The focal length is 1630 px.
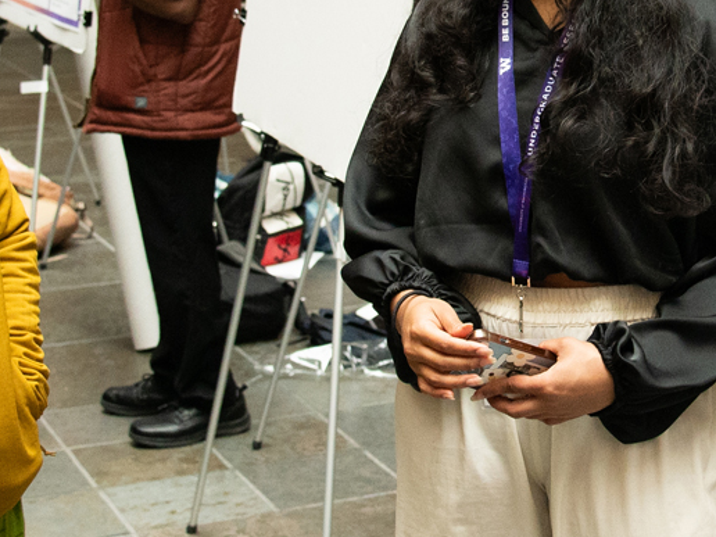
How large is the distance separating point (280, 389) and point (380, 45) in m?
2.05

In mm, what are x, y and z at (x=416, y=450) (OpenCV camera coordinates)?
(77, 235, 2130)

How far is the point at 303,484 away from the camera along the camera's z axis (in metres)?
4.03

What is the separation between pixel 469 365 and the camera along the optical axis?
74.1 inches

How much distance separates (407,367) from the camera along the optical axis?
2046 millimetres

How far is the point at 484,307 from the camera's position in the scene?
6.71 ft

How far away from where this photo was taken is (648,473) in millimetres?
1969

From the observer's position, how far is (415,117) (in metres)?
2.07

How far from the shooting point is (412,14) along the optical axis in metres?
2.16

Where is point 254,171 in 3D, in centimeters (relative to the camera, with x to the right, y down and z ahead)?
(-35, -33, 552)

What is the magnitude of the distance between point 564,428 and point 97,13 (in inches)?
118

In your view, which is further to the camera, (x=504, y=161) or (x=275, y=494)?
(x=275, y=494)

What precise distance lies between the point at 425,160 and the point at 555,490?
0.44 metres

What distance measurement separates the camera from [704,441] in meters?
2.00

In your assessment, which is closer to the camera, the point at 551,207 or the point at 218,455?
the point at 551,207

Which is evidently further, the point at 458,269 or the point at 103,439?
the point at 103,439

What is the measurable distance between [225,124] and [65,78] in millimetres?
6219

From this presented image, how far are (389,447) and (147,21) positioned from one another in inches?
49.4

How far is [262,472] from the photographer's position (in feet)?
13.5

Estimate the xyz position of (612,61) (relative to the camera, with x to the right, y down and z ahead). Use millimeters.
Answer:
(302, -245, 1922)

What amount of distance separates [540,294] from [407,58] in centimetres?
36
